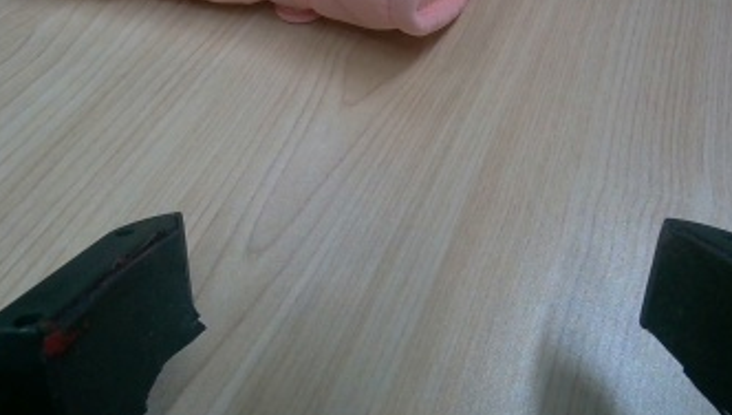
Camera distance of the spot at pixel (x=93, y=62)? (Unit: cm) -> 17.6 cm
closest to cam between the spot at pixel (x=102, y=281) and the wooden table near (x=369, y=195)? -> The spot at pixel (x=102, y=281)
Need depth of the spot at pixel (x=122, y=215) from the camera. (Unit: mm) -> 137 mm
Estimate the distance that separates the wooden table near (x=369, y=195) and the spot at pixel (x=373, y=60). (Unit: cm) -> 5.8 cm
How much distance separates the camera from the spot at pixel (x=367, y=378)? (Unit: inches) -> 4.3 in
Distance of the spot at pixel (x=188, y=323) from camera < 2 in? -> No
